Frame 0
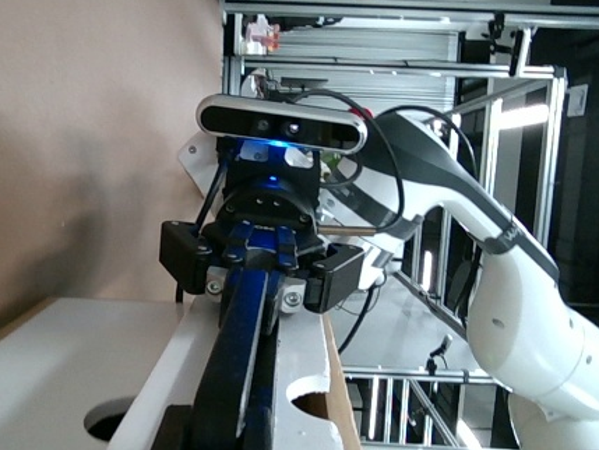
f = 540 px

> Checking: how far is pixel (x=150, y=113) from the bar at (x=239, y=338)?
The bar at (x=239, y=338) lies at a distance from pixel (x=150, y=113) of about 22.4 inches.
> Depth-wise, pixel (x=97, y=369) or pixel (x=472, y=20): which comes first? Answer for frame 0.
Between pixel (x=472, y=20) and pixel (x=97, y=369), the nearer to the camera turns out to be pixel (x=97, y=369).
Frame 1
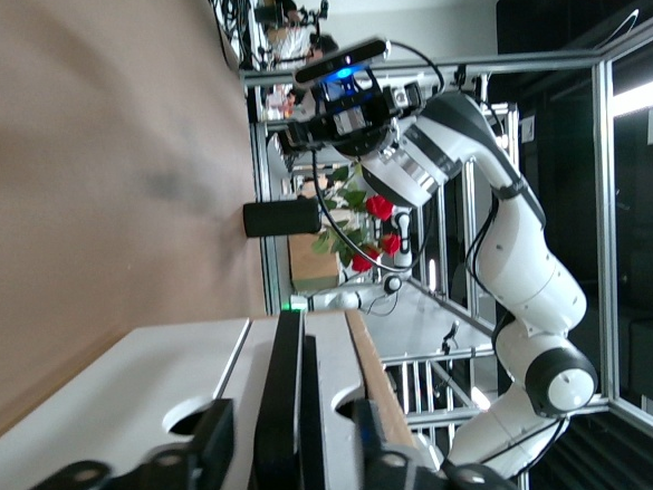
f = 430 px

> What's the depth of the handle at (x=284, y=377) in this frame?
Along the camera's viewing axis, the handle at (x=284, y=377) is 6.9 inches out.
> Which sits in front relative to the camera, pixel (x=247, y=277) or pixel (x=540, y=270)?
Of pixel (x=247, y=277) and pixel (x=540, y=270), the camera is closer to pixel (x=540, y=270).
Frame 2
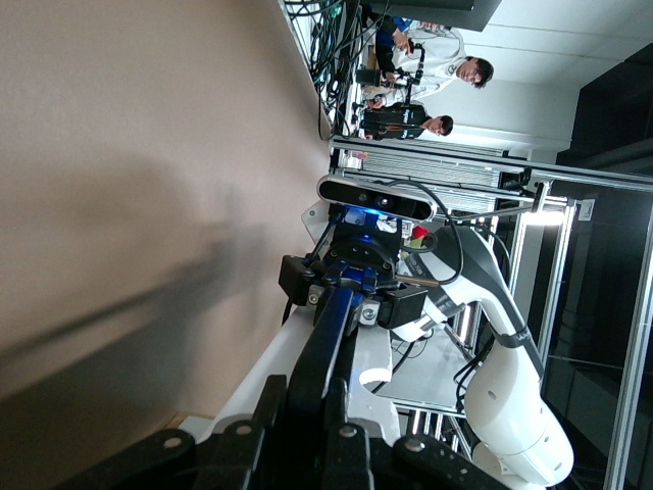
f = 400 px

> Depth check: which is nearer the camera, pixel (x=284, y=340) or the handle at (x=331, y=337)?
The nearer to the camera, of pixel (x=284, y=340) and the handle at (x=331, y=337), is the handle at (x=331, y=337).
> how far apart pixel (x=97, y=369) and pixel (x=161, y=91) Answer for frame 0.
Going straight from pixel (x=97, y=369) to pixel (x=161, y=91) covers 21.7 inches.
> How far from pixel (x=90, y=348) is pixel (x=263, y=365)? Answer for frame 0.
As the crow flies, pixel (x=263, y=365) to pixel (x=90, y=348) is 5.5 inches.
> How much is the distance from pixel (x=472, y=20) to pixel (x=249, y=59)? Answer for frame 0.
The vector from pixel (x=472, y=20) to pixel (x=249, y=59) has a length of 33.7 inches.
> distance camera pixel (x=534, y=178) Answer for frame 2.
The depth of pixel (x=534, y=178) is 55.1 inches.
